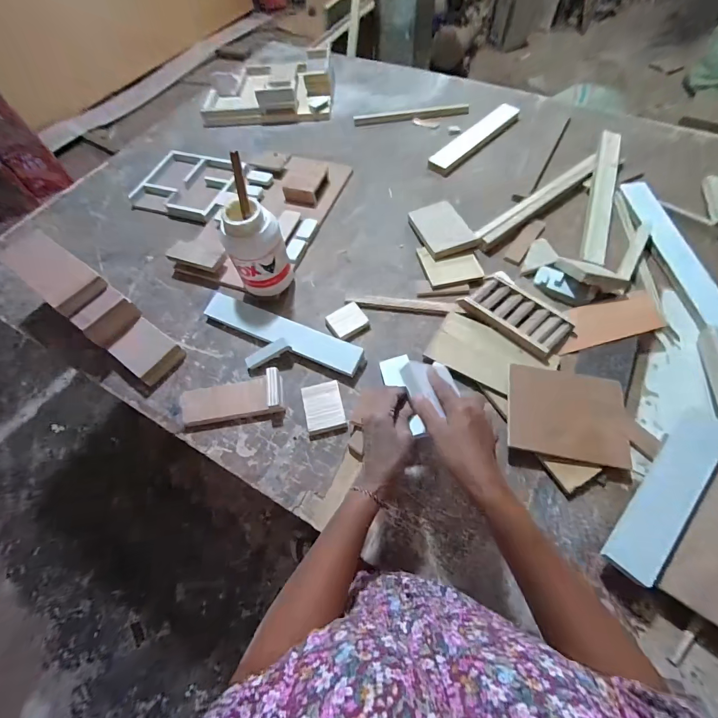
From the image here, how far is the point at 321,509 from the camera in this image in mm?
493

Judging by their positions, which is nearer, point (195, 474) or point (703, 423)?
point (703, 423)

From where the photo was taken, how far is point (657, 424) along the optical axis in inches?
20.46

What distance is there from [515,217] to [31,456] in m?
2.164

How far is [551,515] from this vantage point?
1.552 ft

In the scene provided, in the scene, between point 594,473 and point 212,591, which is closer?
point 594,473

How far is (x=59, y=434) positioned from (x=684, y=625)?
218.3 cm

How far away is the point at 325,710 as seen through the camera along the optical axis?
0.695ft

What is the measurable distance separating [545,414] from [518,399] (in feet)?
0.148

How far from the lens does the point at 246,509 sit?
1354mm

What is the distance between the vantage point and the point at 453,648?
0.851ft

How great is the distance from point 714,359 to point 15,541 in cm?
233.4

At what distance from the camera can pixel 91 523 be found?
1.435m

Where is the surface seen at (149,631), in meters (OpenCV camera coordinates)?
(-0.761, 0.991, 1.247)

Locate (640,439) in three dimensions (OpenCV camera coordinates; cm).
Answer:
(41.0, 11.7, 50.0)

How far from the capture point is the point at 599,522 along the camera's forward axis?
1.527 feet

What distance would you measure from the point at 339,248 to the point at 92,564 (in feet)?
5.195

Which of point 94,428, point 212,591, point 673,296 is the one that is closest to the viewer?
point 673,296

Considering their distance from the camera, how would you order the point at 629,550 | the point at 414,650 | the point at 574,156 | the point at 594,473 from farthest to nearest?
1. the point at 574,156
2. the point at 594,473
3. the point at 629,550
4. the point at 414,650

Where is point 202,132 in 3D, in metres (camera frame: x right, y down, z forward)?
(-0.445, -0.645, 0.977)

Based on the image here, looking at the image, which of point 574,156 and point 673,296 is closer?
point 673,296

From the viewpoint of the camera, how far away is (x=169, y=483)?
1.442 meters

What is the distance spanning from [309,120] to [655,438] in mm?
1102
